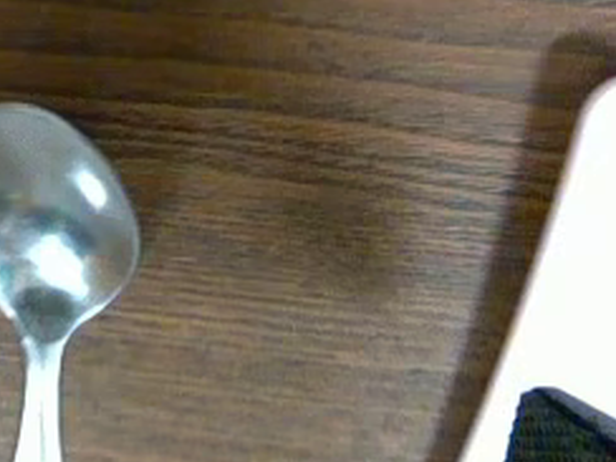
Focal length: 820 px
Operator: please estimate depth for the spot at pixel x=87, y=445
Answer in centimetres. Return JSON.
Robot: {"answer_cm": 12.5}
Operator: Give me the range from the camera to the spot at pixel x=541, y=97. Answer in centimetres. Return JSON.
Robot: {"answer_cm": 11.2}
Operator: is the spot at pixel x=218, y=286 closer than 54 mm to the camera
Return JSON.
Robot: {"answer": false}
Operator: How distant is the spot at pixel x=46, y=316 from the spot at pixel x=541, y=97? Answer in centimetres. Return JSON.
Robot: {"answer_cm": 7.2}
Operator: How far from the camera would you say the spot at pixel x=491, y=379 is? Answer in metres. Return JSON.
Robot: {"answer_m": 0.125}
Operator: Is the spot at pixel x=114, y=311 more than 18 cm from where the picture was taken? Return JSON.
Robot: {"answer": false}
